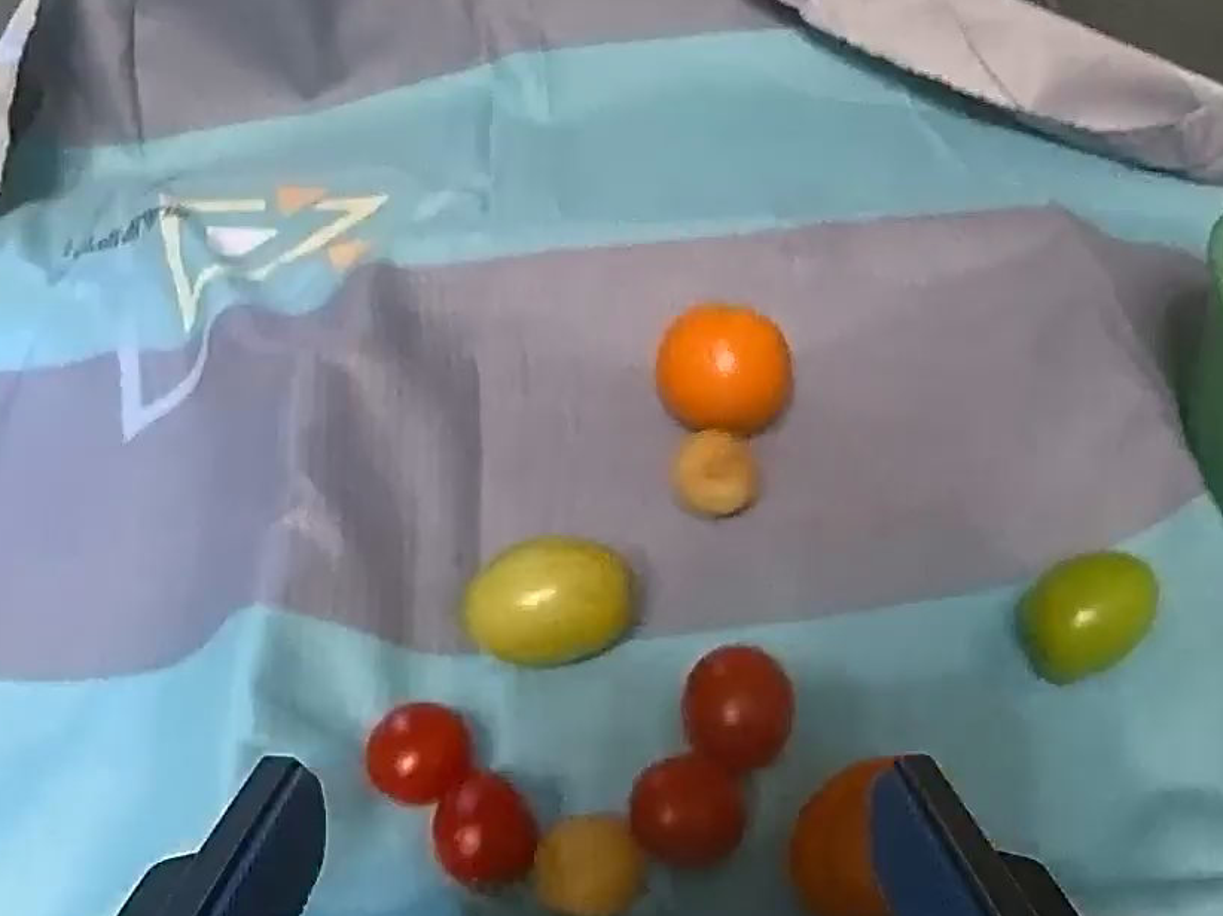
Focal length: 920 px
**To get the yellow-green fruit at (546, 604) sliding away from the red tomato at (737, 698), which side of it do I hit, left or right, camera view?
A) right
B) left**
A)

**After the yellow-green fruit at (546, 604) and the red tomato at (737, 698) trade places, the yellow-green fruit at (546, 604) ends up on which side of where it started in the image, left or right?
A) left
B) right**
B)

